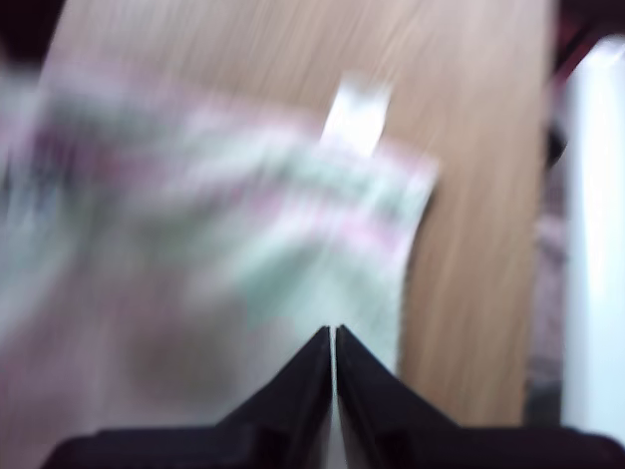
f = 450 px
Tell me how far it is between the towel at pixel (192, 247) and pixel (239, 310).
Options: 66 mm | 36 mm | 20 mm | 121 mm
36 mm
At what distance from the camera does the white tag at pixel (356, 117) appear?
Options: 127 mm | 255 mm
255 mm
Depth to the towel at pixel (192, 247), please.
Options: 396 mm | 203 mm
203 mm
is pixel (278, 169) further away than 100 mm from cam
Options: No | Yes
Yes
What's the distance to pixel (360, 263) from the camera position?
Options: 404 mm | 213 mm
213 mm
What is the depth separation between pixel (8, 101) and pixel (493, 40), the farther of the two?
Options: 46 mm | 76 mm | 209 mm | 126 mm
76 mm
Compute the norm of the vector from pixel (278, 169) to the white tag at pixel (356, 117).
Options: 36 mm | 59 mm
59 mm
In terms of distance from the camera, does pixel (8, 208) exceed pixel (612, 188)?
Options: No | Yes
No
